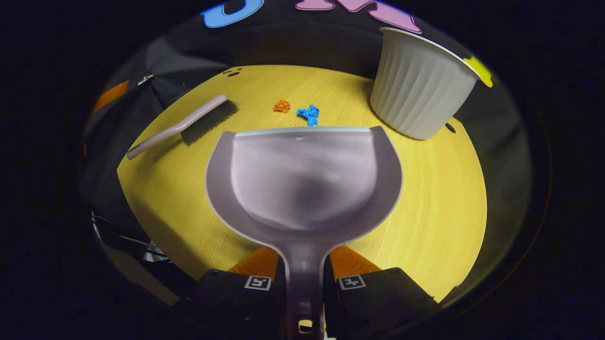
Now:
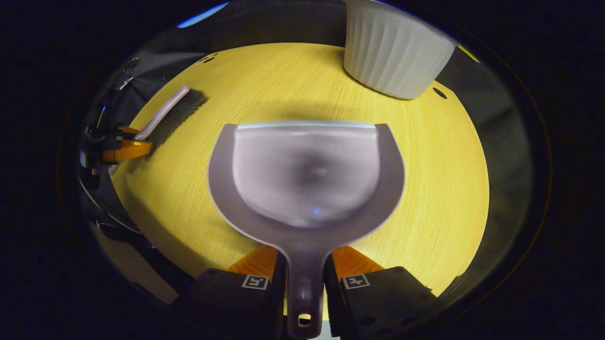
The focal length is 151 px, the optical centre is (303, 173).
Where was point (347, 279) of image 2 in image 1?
on the gripper
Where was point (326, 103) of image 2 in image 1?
hidden
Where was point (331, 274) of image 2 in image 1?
on the gripper
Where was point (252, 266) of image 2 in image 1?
on the gripper
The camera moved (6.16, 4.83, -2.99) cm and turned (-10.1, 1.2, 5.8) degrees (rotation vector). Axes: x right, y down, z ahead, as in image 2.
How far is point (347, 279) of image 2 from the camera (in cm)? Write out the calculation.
In image 1: it moves with the camera, so can't triangulate
Estimated depth ≈ 6.5 cm
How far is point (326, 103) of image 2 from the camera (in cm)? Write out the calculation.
In image 1: hidden, so can't triangulate
Estimated depth ≈ 24.6 cm
